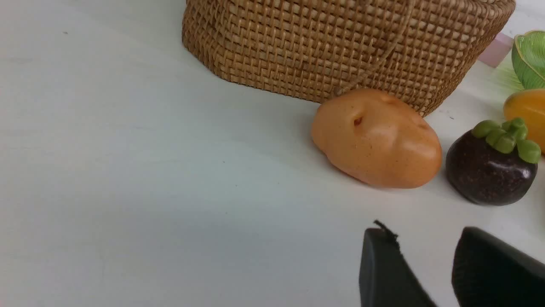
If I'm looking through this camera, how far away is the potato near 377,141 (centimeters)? 24.6 cm, roughly.
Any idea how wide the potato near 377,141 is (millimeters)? The potato near 377,141: about 63 mm.
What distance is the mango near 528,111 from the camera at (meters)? 0.384 m, roughly.
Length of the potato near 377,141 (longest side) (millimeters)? It's about 92 mm long.
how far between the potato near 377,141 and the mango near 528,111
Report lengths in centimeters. Estimated: 23.5 cm.
